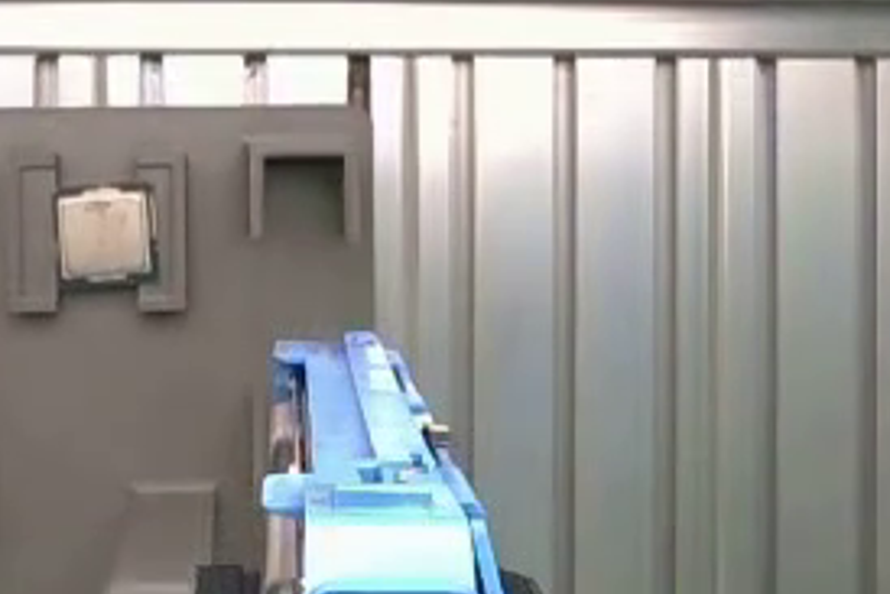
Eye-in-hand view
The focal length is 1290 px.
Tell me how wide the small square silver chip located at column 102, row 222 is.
0.034 m

